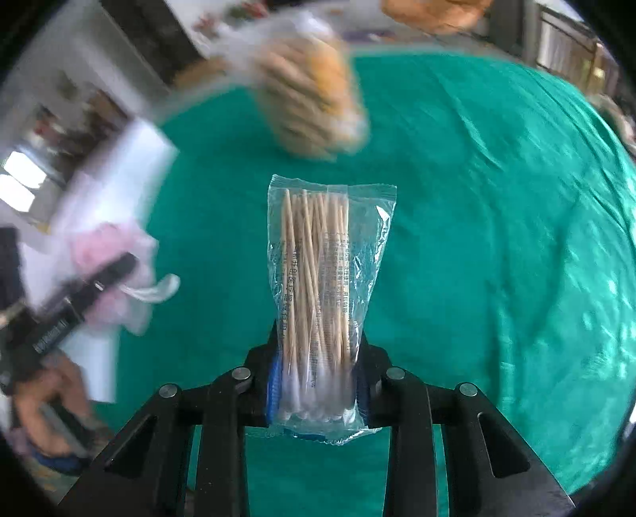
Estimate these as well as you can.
Q1. Which is closer: pixel <476, 346>, pixel <471, 245>? Answer in a sentence.
A1. Pixel <476, 346> is closest.

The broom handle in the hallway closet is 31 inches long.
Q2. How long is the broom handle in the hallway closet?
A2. 31 inches

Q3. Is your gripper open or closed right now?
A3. Partly open, around a packet

Q4. depth from camera for pixel <232, 375>
Roughly is fine. Tell me briefly.
A4. Depth: 8 cm.

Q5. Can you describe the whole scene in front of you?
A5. A black gripper is holding a clear plastic packet of thin wooden sticks with white tips above a round surface covered in shiny green material. Behind the packet is a blurry clear bag with tan and orange contents. At the left, a person's hand is holding a black device near something soft and pink.

Q6. What's the distance between the cloth near <477, 239> and pixel <317, 94>? Roughly is fine. Tell me briefly.
A6. ~20 cm

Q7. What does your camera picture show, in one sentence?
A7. It shows a clear packet of thin, white-tipped wooden sticks held between black gripper jaws over a green-covered surface, with a person's hand and a black device off to the left.

Q8. depth check: pixel <181, 170> vs the cloth near <477, 239>, which is farther
Answer in a sentence.
A8. Pixel <181, 170> is farther.

